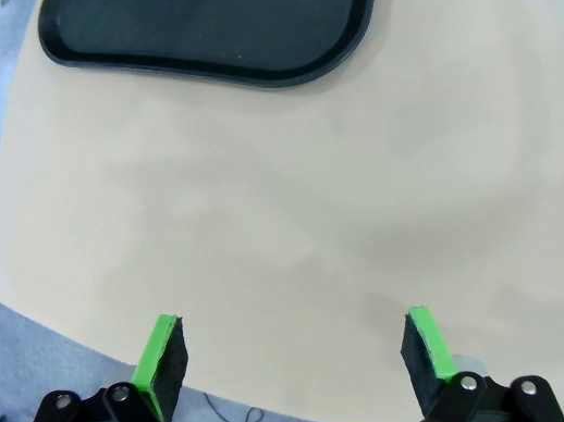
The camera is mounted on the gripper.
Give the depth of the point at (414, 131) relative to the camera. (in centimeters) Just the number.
22.7
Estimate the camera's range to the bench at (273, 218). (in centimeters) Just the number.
24.3
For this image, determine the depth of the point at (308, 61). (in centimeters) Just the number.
23.3
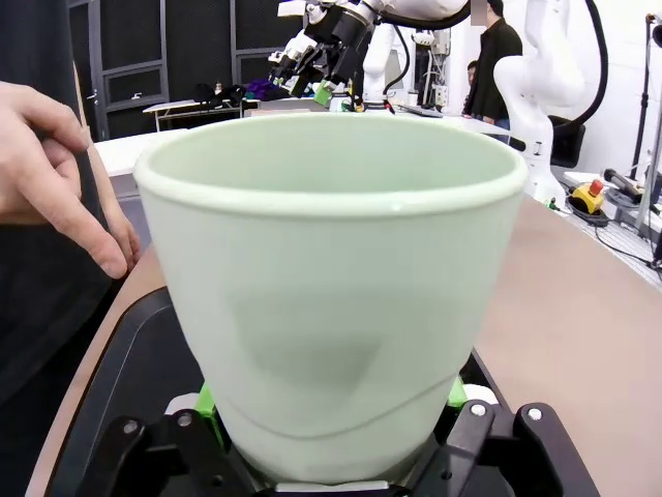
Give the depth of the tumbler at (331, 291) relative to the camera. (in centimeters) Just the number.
5.5
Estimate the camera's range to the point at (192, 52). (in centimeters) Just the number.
382.0
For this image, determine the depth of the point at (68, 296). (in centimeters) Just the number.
31.6
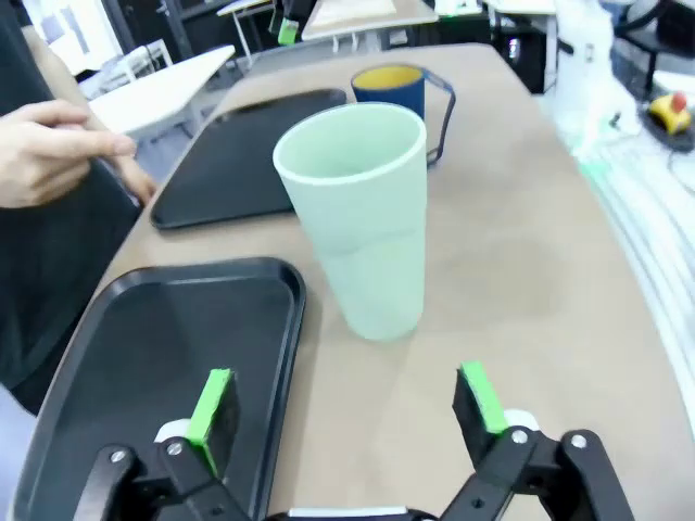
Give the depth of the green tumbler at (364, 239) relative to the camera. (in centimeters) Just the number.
21.5
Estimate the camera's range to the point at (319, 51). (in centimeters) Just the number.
363.5
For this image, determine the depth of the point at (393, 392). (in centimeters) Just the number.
27.0
